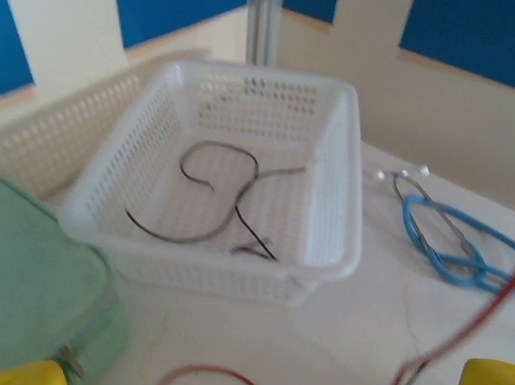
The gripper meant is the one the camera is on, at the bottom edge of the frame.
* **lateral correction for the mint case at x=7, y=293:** Left.
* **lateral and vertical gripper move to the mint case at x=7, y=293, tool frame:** 19 centimeters left, then 12 centimeters down.
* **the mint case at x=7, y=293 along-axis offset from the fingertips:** 20 centimeters.
